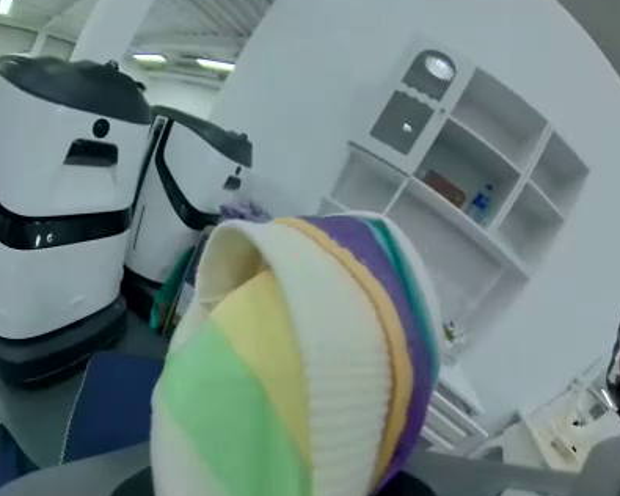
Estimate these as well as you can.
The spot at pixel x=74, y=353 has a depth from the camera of 594 millimeters.
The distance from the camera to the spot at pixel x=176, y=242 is 1101 millimeters.
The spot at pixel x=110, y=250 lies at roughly 726 millimeters from the camera.
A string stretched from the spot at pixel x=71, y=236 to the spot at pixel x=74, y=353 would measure 491 millimeters.
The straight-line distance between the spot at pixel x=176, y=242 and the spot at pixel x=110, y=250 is 383 millimeters.
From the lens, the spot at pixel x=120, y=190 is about 666 millimeters away.
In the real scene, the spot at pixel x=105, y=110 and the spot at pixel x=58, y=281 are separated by 550 millimeters, point to point.
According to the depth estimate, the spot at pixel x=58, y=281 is 523 millimeters from the camera.
